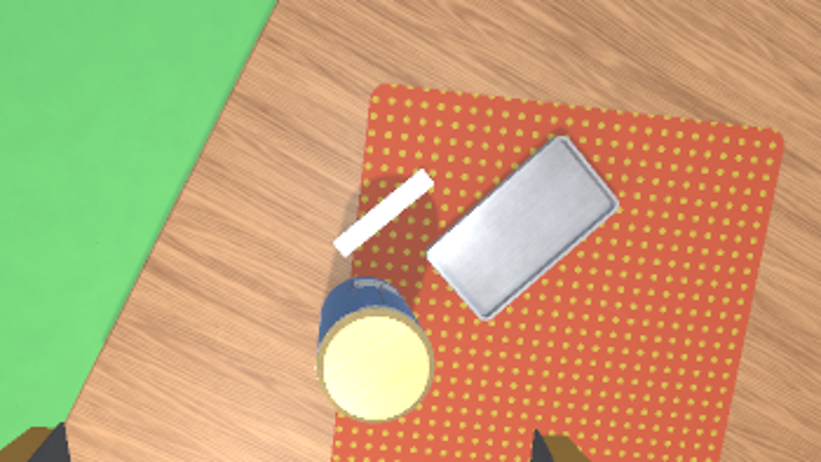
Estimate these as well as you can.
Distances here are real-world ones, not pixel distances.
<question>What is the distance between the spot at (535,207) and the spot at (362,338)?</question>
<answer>19.1 centimeters.</answer>
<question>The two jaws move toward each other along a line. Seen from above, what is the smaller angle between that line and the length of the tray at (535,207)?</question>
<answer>42 deg.</answer>
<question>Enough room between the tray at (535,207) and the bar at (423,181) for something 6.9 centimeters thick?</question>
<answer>No.</answer>
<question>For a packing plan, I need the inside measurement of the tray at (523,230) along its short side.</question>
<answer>6.5 centimeters.</answer>
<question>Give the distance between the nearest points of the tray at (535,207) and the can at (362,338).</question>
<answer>3.1 centimeters.</answer>
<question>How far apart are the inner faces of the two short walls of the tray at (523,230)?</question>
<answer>12.5 centimeters.</answer>
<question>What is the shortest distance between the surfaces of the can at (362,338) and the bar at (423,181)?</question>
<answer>1.6 centimeters.</answer>
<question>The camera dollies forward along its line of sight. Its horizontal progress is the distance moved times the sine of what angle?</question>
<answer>9 deg.</answer>
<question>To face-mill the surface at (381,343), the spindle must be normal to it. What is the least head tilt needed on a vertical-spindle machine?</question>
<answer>0 deg.</answer>
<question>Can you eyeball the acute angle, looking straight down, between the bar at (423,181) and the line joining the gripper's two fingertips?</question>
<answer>40 deg.</answer>
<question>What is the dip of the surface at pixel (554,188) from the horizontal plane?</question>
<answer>0 deg.</answer>
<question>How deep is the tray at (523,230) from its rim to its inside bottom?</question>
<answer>0.9 centimeters.</answer>
